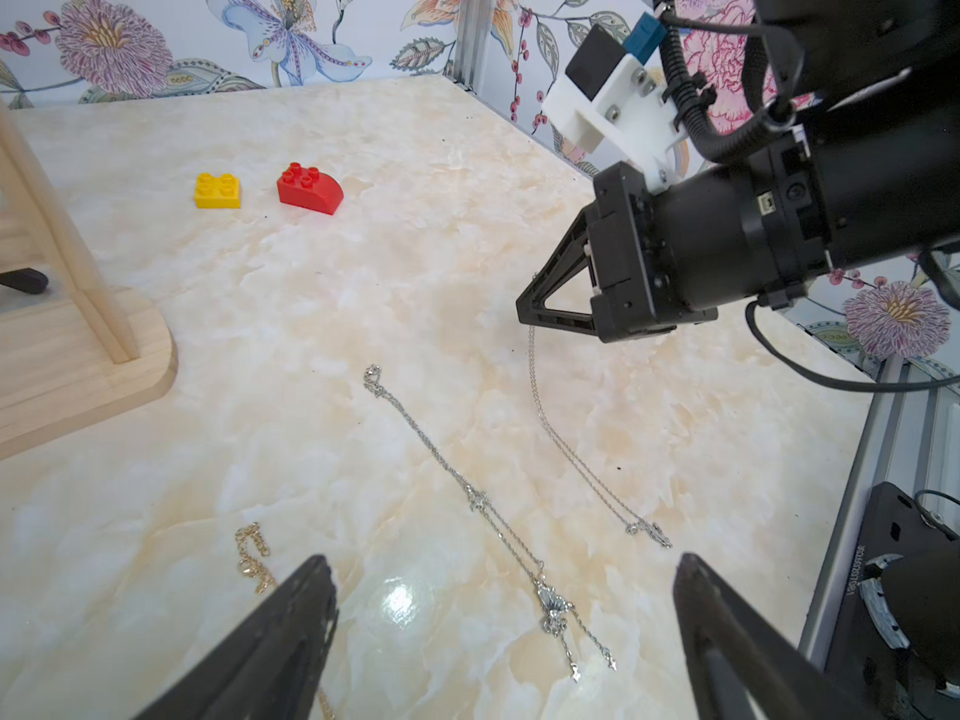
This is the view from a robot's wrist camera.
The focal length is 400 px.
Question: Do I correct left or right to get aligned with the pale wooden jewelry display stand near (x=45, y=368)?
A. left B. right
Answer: A.

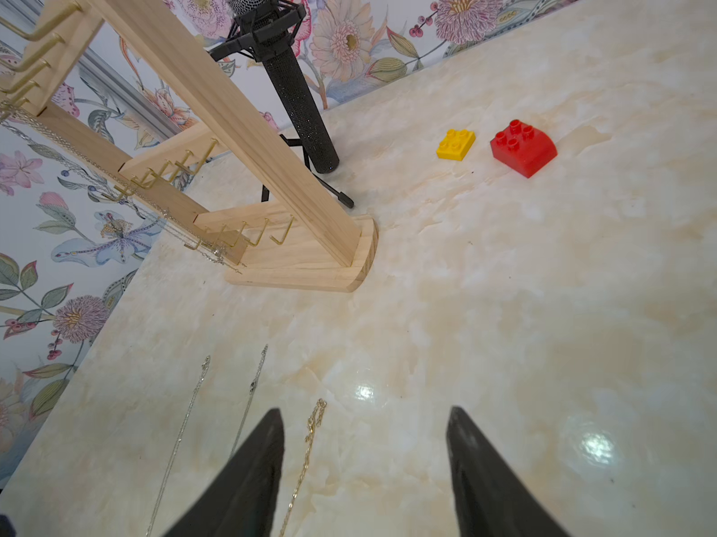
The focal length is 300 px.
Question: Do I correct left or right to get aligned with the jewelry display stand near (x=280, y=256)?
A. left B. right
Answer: A.

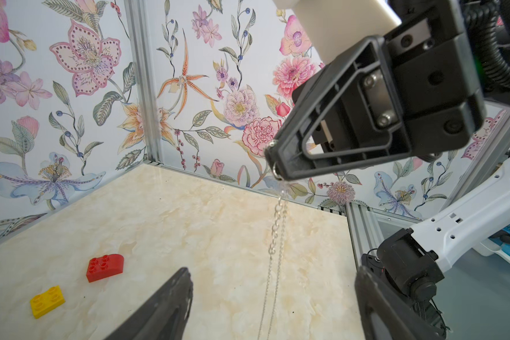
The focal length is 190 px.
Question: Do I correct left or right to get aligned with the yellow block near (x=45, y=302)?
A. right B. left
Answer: B.

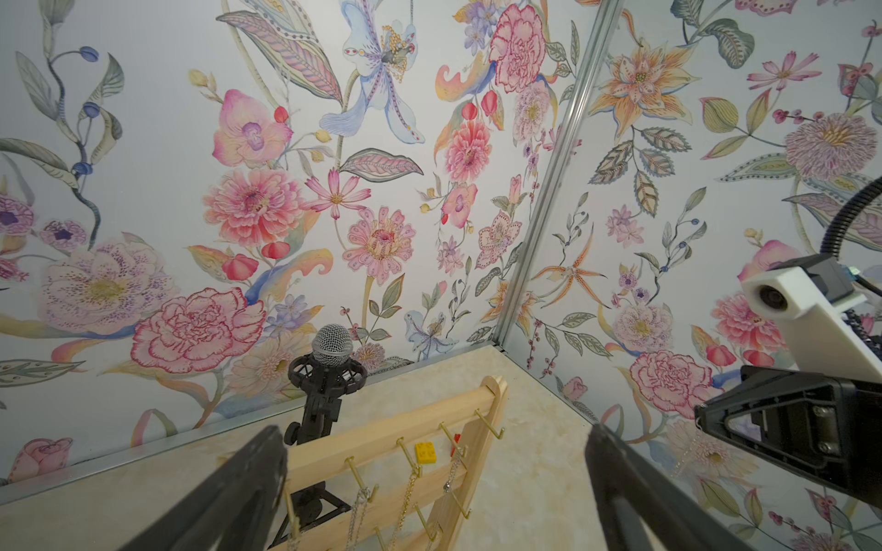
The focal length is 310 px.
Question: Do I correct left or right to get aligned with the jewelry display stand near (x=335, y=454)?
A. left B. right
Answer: A.

